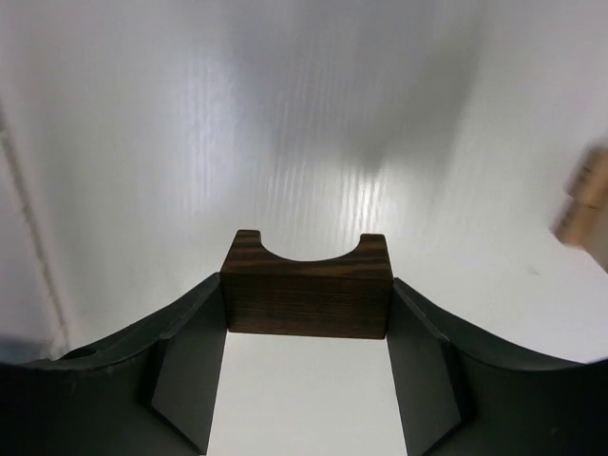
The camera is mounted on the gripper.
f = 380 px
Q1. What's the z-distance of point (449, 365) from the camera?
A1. Looks like 7.7 cm.

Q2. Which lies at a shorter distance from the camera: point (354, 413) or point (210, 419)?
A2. Point (210, 419) is nearer.

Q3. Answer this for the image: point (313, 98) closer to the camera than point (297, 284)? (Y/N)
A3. N

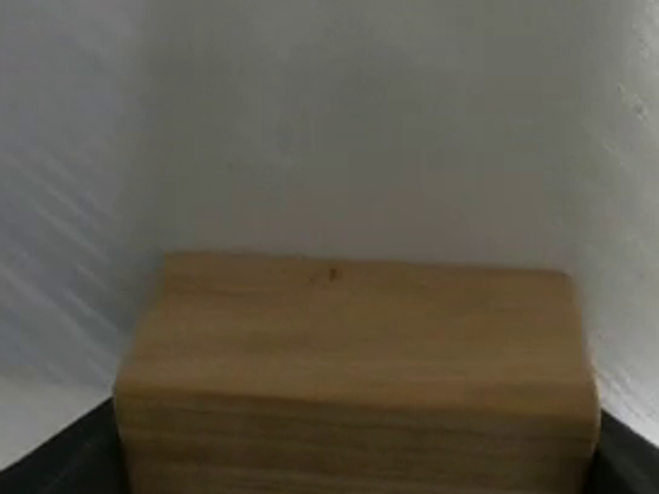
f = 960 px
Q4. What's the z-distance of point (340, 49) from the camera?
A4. Looks like 11.9 cm.

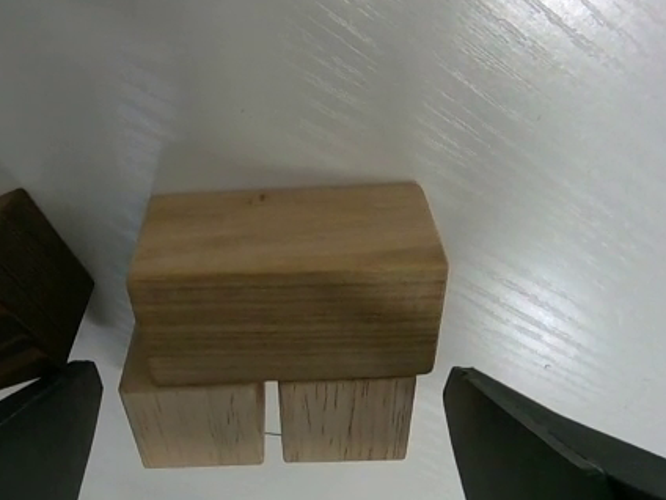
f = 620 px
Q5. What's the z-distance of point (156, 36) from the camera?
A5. Looks like 11.3 cm.

